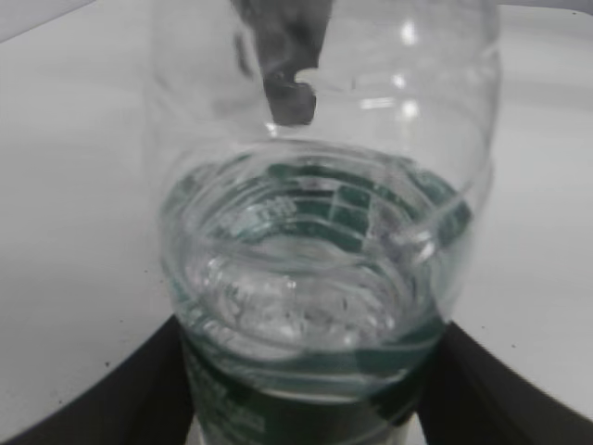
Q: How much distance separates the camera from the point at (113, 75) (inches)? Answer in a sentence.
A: In this image, the depth of the point at (113, 75) is roughly 14.7in.
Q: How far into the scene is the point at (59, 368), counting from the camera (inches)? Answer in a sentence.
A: The z-distance from the camera to the point at (59, 368) is 6.1in.
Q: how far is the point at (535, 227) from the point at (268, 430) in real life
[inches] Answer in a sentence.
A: In the real scene, the point at (268, 430) and the point at (535, 227) are separated by 6.9in, point to point.
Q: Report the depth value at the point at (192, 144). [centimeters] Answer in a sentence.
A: The point at (192, 144) sits 29.6cm from the camera.
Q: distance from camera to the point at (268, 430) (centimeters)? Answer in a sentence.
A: Measured from the camera, the point at (268, 430) is 9.2cm away.
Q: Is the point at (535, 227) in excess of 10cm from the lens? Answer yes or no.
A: Yes
